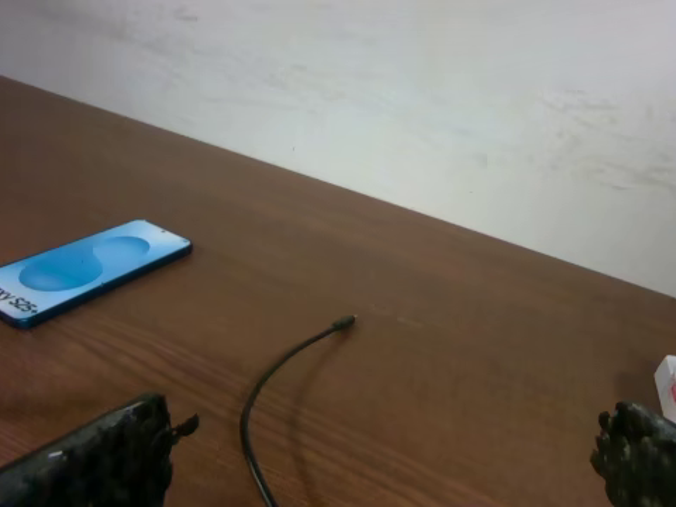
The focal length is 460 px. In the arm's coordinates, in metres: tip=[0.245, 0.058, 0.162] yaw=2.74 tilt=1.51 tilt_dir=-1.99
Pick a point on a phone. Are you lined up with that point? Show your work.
Phone: pixel (33, 289)
Going straight down, the gripper lands: below the image
Error right in the image ≈ -0.247 m
Error up in the image ≈ 0.220 m
Image right, in the arm's axes = (cos(yaw), sin(yaw)) = (cos(2.74), sin(2.74)) = (-0.920, 0.391)
Image up, in the arm's axes = (-sin(yaw), cos(yaw)) = (-0.391, -0.920)
Move = error right × image right + error up × image up = -0.247 × (-0.920, 0.391) + 0.220 × (-0.391, -0.920) = (0.141, -0.299) m
New position = tip + move = (0.245, 0.058) + (0.141, -0.299) = (0.386, -0.241) m
Distance to move = √(0.141² + (-0.299)²) = 0.331 m
Lined up (within 0.02 m)? 0.331 ≥ 0.02, so no
